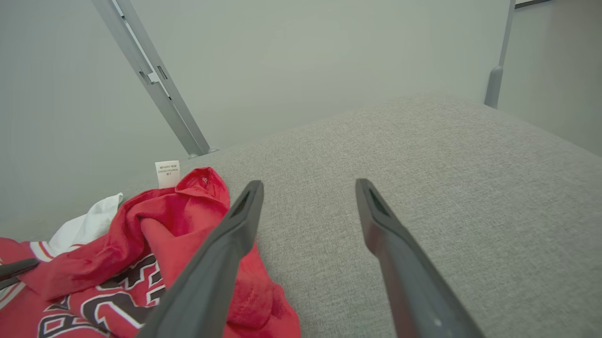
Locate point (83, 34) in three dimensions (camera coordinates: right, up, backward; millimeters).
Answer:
(-523, 322, -533)

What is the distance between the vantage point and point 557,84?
0.773m

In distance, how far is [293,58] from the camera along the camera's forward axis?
62.3 centimetres

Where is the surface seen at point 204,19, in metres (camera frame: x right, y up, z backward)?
(-0.231, 0.358, -0.549)

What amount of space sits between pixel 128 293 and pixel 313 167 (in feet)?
0.713

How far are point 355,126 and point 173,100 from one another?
1.784ft

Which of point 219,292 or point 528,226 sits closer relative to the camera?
point 219,292

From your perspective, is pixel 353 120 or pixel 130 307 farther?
pixel 353 120

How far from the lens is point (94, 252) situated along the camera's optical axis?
0.205 metres

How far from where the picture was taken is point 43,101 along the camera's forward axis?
1.951 feet

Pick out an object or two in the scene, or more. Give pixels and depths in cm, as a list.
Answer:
- garment (188, 225): 23.2 cm
- slanted metal post (154, 80): 61.3 cm

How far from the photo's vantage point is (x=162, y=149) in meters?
0.721

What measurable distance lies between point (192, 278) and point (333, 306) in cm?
12.7

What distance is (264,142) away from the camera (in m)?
0.394

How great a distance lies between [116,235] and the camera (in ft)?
0.693

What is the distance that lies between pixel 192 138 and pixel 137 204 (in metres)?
0.513

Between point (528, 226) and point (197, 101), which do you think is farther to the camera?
point (197, 101)

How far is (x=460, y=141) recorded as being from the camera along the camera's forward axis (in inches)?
10.38
